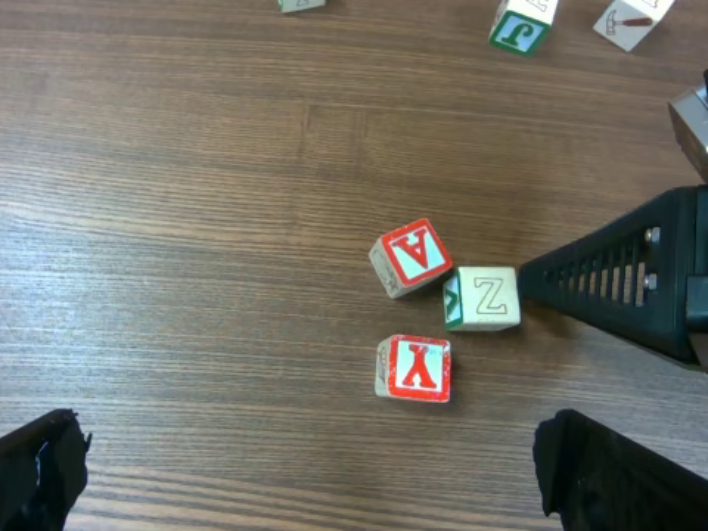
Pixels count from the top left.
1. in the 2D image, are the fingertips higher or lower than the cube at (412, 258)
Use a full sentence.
In the 2D image, the fingertips appear lower than the cube at (412, 258).
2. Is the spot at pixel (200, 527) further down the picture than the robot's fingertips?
Yes.
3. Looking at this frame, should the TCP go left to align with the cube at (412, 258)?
no
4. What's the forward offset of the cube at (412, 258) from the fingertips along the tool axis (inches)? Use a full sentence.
Ignoring sideways offset, the cube at (412, 258) is ahead of the fingertips along the tool axis by 5.9 inches.
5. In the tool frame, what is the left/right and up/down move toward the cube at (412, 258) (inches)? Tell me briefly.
The gripper should go 1.9 inches right and 1.2 inches down.
